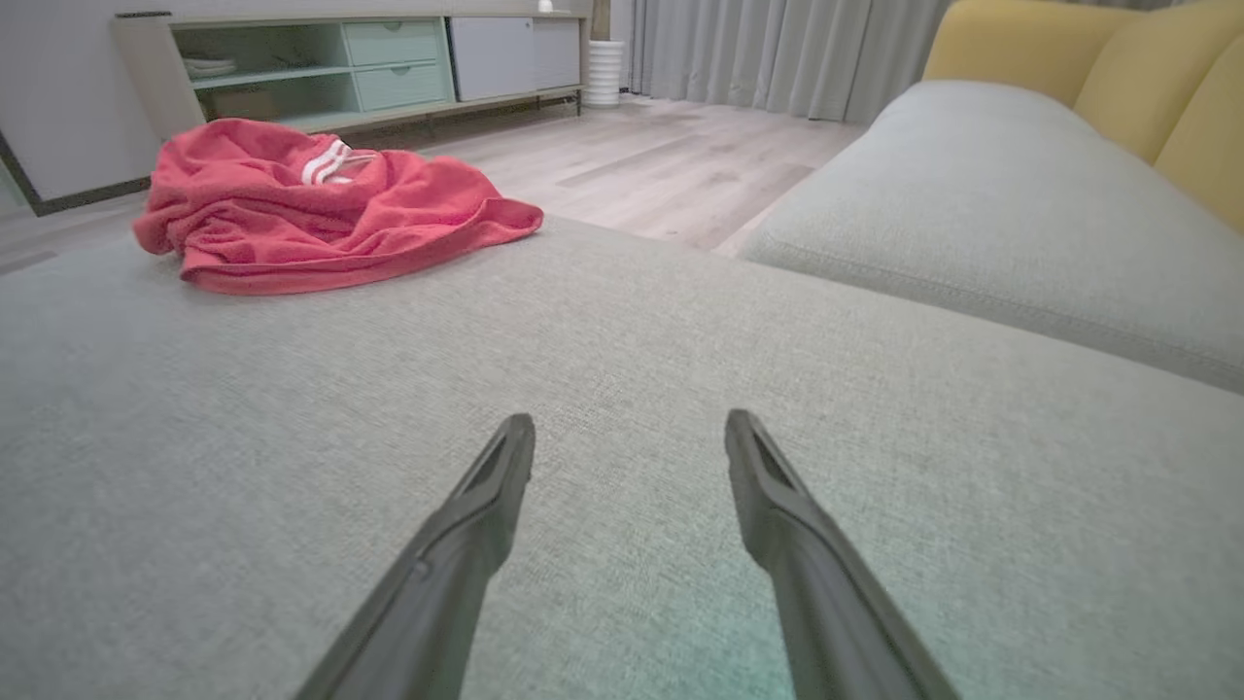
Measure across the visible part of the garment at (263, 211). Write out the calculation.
Physical size ≈ 19.3 cm
Edges: (150, 189), (471, 252)
Apparent size = √((471 − 150)² + (252 − 189)²) = 327 px
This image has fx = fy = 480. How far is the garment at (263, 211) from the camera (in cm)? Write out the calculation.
Distance = focal length × physical size ÷ apparent size = 480 × 19.3 ÷ 327 = 28.3 cm
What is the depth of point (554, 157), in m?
2.05
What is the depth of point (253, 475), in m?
0.17
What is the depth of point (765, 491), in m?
0.08
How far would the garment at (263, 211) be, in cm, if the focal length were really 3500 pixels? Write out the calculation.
Distance = focal length × physical size ÷ apparent size = 3500 × 19.3 ÷ 327 = 206.6 cm
